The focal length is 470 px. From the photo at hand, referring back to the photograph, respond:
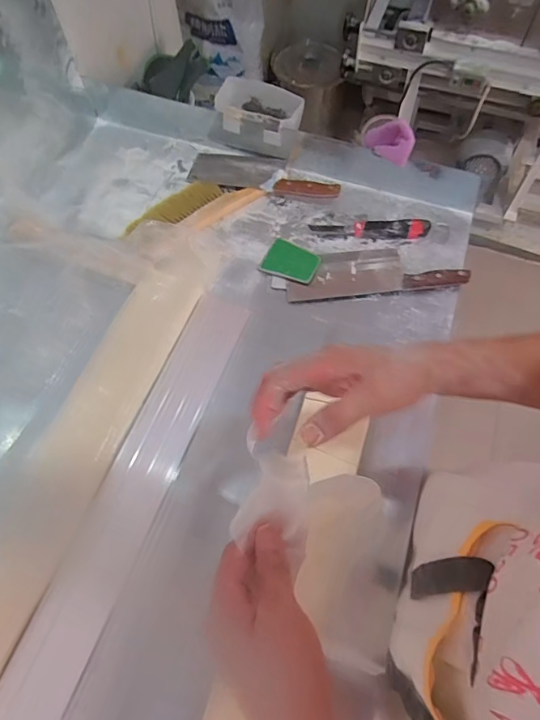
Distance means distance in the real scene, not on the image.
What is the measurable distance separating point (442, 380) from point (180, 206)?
67.8 cm

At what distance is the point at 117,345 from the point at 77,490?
0.765 ft

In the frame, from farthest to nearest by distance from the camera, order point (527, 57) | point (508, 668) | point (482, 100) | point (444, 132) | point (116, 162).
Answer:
point (444, 132) > point (482, 100) > point (527, 57) > point (116, 162) > point (508, 668)

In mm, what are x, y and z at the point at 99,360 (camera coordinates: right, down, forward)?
(-264, -1, 741)

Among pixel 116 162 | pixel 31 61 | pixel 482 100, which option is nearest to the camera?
pixel 31 61

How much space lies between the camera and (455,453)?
846mm

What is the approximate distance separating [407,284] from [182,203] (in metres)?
0.45

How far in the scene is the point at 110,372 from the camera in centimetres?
74.1

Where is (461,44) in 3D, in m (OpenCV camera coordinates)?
(0.576, -0.952, 1.371)

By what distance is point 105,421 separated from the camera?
744 mm

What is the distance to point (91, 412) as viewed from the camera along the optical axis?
0.74 metres

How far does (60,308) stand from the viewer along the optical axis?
2.423 ft

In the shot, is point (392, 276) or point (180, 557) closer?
point (180, 557)

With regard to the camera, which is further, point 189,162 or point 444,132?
point 444,132

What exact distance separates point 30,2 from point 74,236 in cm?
36.8

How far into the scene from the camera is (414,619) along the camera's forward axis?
0.53m

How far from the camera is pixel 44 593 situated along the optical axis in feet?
2.23

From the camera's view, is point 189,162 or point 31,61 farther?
point 189,162

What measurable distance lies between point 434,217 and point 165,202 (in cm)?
52.2

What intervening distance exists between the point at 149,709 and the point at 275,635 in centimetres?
49.0

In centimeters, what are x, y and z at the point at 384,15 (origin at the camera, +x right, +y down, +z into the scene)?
(39.6, -119.4, 159.1)

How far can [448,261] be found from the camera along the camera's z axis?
86.4 cm

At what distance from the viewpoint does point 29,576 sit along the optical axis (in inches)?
26.76
